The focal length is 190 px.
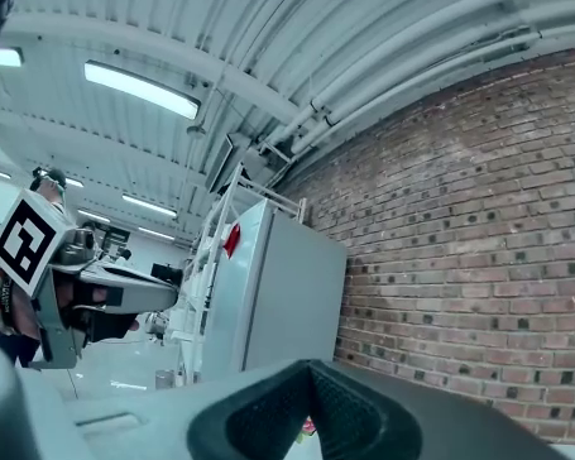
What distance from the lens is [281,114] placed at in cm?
172.9

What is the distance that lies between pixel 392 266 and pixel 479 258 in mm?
399

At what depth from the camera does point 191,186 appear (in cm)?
359.2

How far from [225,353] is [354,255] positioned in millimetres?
849

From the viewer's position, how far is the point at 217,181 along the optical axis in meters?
2.762

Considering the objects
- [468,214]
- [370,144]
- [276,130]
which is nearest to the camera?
[468,214]

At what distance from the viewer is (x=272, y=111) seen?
171.8cm

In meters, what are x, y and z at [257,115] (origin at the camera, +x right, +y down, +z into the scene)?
(-0.339, -1.238, 1.994)

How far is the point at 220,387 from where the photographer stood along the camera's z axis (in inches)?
2.54

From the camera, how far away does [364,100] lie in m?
1.194

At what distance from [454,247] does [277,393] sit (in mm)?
896

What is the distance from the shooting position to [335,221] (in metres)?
1.345

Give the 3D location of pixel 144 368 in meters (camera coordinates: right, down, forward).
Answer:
(-1.834, 1.591, 1.714)

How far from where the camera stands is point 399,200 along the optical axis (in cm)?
95.6

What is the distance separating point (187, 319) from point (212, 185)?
1885mm

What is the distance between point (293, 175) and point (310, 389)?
232.1 centimetres

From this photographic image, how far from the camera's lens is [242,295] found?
26.31 inches

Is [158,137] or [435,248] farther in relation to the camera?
[158,137]

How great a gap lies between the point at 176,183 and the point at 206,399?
424.5cm

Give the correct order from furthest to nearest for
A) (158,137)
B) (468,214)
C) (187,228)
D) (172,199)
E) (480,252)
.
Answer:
(187,228)
(172,199)
(158,137)
(468,214)
(480,252)

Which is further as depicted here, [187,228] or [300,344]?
[187,228]

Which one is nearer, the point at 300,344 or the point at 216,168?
the point at 300,344

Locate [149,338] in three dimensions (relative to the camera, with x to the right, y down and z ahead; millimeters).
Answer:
(-2615, 1854, 2821)
